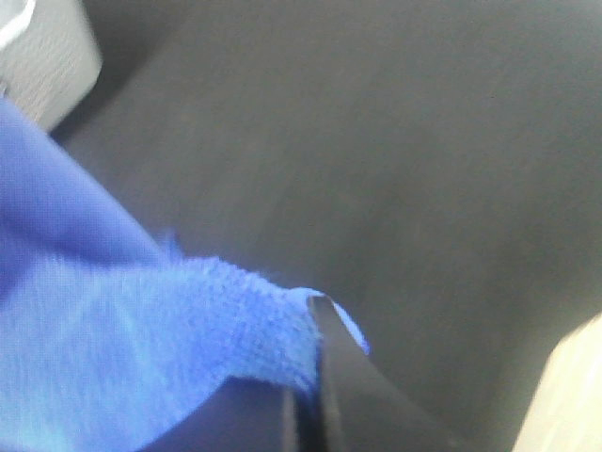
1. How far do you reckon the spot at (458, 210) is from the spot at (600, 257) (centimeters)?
13.9 cm.
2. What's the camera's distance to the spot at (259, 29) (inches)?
22.5 in.
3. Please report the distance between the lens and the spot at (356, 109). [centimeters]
52.3 cm.
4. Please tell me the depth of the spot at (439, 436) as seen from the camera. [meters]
0.064 m.
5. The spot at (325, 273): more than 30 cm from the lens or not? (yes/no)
Yes.
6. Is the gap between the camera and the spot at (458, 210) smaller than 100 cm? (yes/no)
Yes.
